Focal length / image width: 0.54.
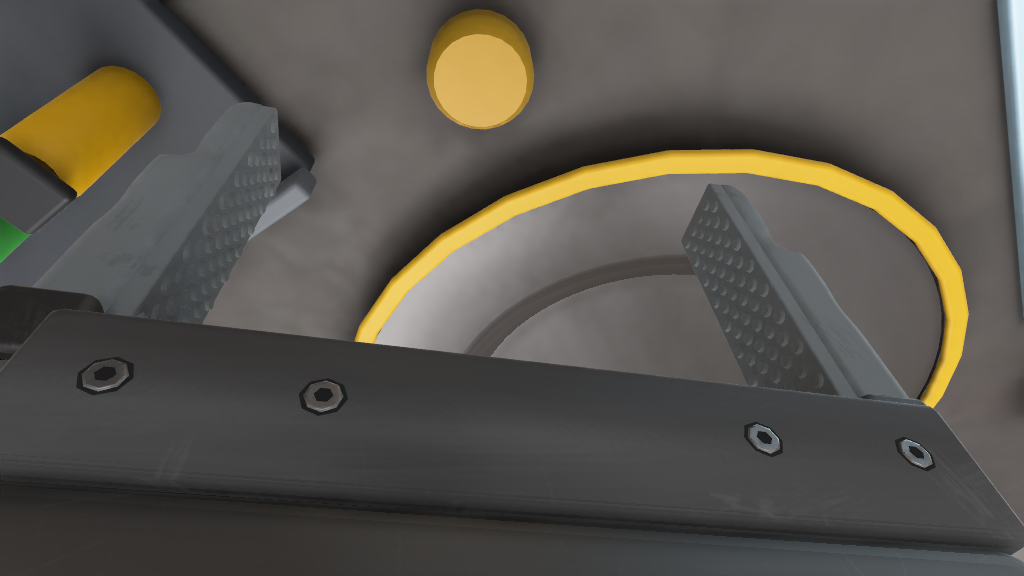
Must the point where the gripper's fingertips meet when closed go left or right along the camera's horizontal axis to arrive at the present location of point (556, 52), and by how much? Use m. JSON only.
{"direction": "right", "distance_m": 0.019}

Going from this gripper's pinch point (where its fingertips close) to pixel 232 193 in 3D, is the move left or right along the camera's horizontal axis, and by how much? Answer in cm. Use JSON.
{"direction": "left", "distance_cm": 5.1}

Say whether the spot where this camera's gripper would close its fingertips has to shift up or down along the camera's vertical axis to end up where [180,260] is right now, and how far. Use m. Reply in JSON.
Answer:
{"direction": "down", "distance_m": 0.024}

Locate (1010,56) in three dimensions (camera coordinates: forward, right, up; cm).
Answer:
(20.0, 17.6, 8.2)

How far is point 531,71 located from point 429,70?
0.034 m

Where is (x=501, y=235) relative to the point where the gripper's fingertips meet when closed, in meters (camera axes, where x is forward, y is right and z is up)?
(0.080, -0.001, -0.007)

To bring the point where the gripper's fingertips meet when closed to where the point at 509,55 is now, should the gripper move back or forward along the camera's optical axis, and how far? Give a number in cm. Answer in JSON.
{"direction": "forward", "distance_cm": 3.1}

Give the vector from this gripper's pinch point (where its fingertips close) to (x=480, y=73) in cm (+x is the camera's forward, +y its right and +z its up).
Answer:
(3.5, -0.7, 4.1)

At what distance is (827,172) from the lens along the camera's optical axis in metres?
0.211

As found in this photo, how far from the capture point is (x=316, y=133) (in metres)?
0.215

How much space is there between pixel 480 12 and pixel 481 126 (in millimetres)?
36

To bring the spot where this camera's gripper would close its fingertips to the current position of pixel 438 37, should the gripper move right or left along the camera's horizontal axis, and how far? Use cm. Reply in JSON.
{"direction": "left", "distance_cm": 2.0}

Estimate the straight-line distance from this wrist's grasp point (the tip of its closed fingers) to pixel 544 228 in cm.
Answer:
8.0

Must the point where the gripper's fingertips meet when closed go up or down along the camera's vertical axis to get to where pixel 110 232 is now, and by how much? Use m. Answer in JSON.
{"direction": "down", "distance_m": 0.020}

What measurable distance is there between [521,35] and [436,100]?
0.036m

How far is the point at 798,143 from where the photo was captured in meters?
0.225

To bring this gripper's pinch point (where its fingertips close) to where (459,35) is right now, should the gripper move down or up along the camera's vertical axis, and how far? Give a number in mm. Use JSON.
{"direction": "up", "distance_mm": 51}

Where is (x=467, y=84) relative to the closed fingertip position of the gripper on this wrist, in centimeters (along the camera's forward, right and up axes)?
(3.7, -1.1, 3.9)

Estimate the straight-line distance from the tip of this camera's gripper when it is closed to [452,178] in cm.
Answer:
8.3

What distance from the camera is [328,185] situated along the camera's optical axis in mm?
229
